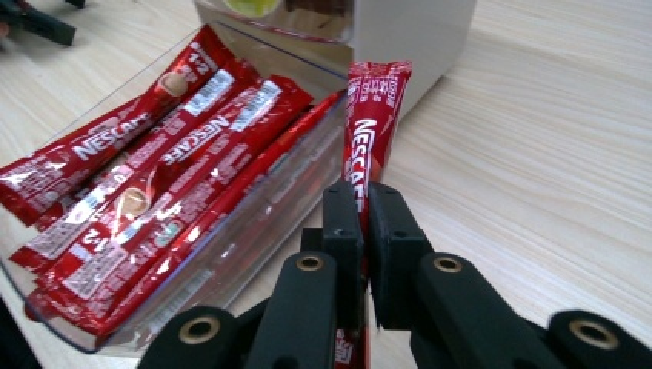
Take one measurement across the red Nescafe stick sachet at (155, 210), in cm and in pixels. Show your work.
Physical span ≈ 14.5 cm
Endpoints: (61, 312), (279, 77)
Apparent span = √((279 - 61)² + (312 - 77)²) = 321 px
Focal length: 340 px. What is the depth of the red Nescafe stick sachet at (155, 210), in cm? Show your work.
Distance from the camera = focal length · physical span / apparent span = 340 · 14.5 / 321 = 15.4 cm
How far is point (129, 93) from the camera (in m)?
0.205
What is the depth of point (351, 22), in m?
0.141
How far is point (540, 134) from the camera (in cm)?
24.6
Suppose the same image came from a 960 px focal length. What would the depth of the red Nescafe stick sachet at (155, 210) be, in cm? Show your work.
Distance from the camera = focal length · physical span / apparent span = 960 · 14.5 / 321 = 43.4 cm
